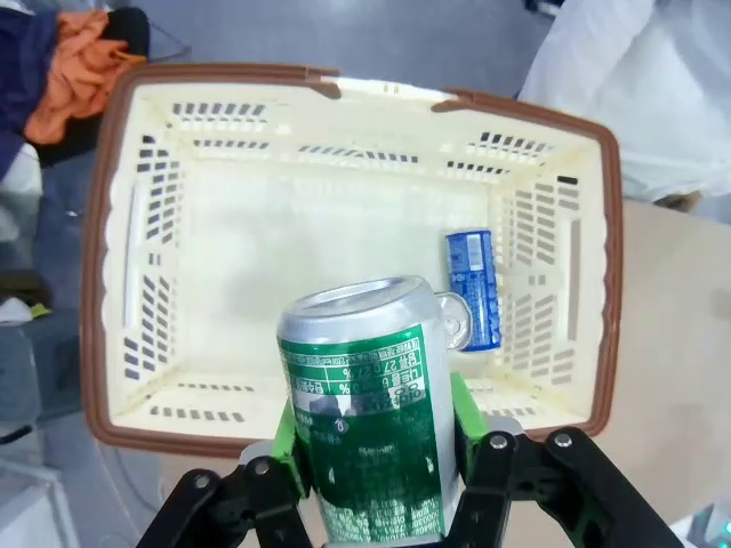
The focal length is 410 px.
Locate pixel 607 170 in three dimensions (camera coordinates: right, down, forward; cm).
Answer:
(20.0, -9.1, 28.4)

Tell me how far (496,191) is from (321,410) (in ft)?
1.342

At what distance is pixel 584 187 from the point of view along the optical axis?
30.4 cm

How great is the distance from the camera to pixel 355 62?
3.961 feet

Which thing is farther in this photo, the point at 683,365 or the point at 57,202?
the point at 57,202

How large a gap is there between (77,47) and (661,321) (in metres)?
1.337

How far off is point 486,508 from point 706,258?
0.778 metres

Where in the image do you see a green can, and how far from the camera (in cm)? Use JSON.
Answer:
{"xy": [360, 378], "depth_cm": 10.7}

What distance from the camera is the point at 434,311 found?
0.382ft

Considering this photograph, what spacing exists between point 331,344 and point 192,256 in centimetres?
34.5

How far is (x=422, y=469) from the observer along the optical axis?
11.0 centimetres

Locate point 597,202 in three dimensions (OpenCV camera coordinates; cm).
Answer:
(19.0, -6.4, 28.8)

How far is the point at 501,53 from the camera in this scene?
1.309m

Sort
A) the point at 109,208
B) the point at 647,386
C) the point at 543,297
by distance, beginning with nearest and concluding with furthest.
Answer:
the point at 109,208
the point at 543,297
the point at 647,386

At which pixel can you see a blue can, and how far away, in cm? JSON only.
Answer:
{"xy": [471, 287], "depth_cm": 42.6}

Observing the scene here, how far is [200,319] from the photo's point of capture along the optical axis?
40.8 cm

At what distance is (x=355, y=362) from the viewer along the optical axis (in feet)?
0.349

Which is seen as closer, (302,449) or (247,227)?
(302,449)

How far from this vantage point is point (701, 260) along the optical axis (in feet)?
1.829
